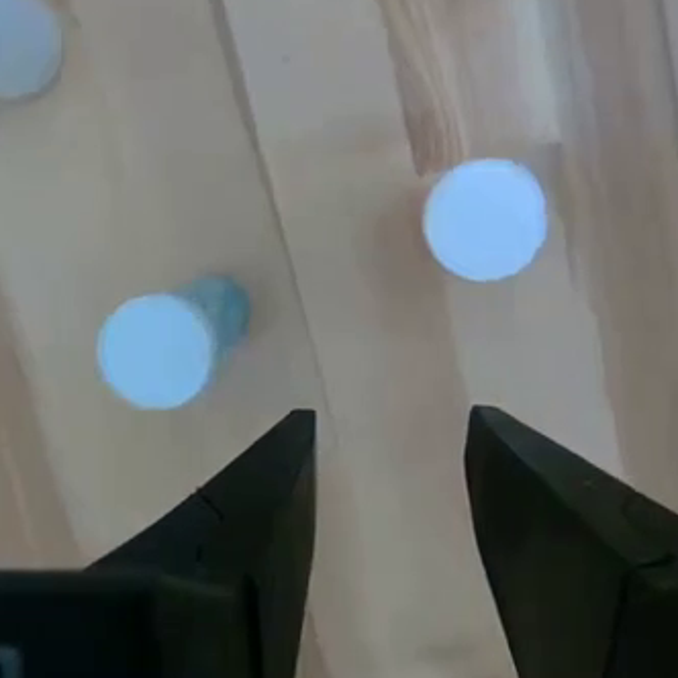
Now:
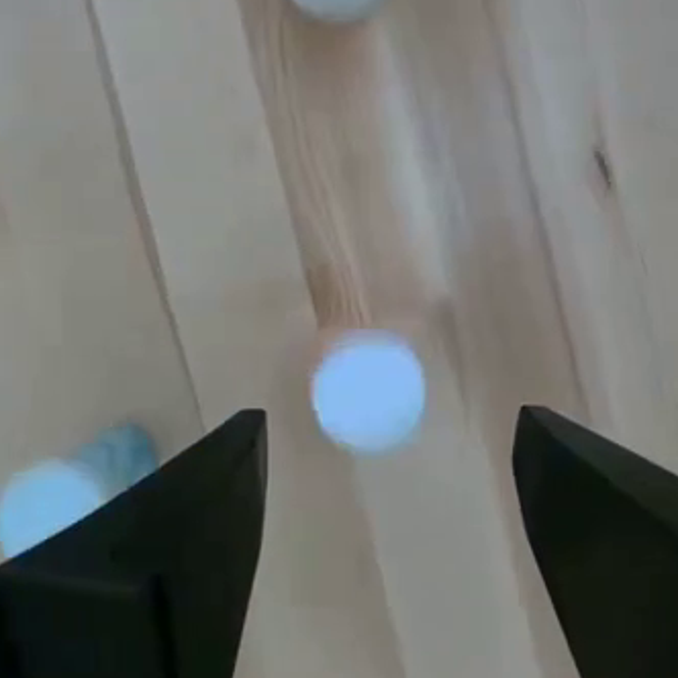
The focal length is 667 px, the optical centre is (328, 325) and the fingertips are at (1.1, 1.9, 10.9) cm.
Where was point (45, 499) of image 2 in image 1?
[149, 325]
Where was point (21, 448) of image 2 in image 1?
[112, 289]
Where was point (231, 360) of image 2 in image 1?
[324, 206]
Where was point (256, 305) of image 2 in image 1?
[352, 146]
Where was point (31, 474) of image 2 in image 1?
[128, 310]
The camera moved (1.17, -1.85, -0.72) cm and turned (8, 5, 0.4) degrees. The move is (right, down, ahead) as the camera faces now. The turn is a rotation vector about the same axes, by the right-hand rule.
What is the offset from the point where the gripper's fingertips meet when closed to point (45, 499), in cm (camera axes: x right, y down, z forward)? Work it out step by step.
Match in image 1: (149, 325)
Lens distortion: small
With the camera's turn undone = (149, 325) rotated by (-8, -5, -0.4) degrees = (83, 422)
Parallax in y = 422 − 499 = -77 px
Pixels from centre = 422 − 325 = 97 px
Depth = (focal length × move down − pixels from centre × move ahead) ÷ parallax = (667 × (-1.85) − 97 × (-0.72)) ÷ (-77) = (-1233.95 − (-69.84)) ÷ (-77) = -1164.11 ÷ (-77) = 15.1 cm
Right of the camera = (x − centre x) × depth ÷ focal length = (45 − 328) × 15.1 ÷ 667 = -6.4 cm
Down from the camera = (y − centre y) × depth ÷ focal length = (499 − 325) × 15.1 ÷ 667 = 3.9 cm
From the fingertips = (right, down, depth) − fingertips = (-6.4, 3.9, 15.1) − (1.1, 1.9, 10.9) = (-7.5, 2.0, 4.2) cm
Would closing now pinch that exact spot? no
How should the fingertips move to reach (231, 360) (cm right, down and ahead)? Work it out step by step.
Match in image 1: (324, 206)
Lens distortion: small
With the camera's turn undone = (324, 206) rotated by (-8, -5, -0.4) degrees = (266, 300)
Parallax in y = 300 − 360 = -60 px
Pixels from centre = 300 − 325 = -25 px
Depth = (focal length × move down − pixels from centre × move ahead) ÷ parallax = (667 × (-1.85) − (-25) × (-0.72)) ÷ (-60) = (-1233.95 − 18) ÷ (-60) = -1251.95 ÷ (-60) = 20.9 cm
Right of the camera = (x − centre x) × depth ÷ focal length = (231 − 328) × 20.9 ÷ 667 = -3.0 cm
Down from the camera = (y − centre y) × depth ÷ focal length = (360 − 325) × 20.9 ÷ 667 = 1.1 cm
From the fingertips = (right, down, depth) − fingertips = (-3.0, 1.1, 20.9) − (1.1, 1.9, 10.9) = (-4.1, -0.8, 10.0) cm
Would closing now pinch that exact spot? no
